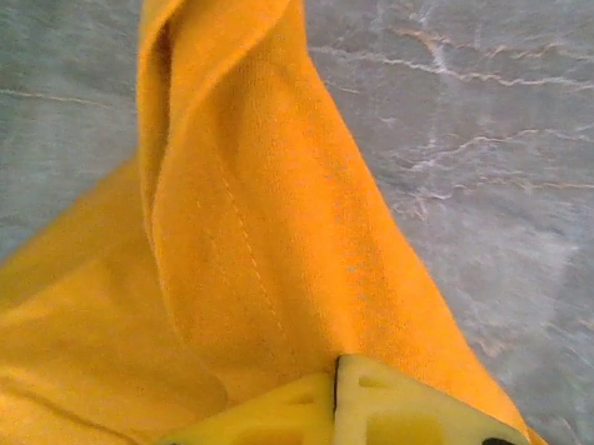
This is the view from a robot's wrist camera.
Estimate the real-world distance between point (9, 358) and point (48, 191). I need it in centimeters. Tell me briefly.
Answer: roughly 4.7 cm
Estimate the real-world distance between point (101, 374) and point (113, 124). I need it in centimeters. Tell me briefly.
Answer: roughly 7.1 cm
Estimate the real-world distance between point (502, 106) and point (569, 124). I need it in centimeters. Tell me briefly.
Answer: roughly 2.6 cm
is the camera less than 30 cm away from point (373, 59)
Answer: yep
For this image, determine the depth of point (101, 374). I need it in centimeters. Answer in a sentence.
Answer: The depth is 14.4 cm.
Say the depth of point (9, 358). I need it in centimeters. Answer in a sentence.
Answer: That's 14.0 cm.
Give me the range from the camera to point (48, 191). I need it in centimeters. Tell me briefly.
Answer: 13.7 cm, roughly.
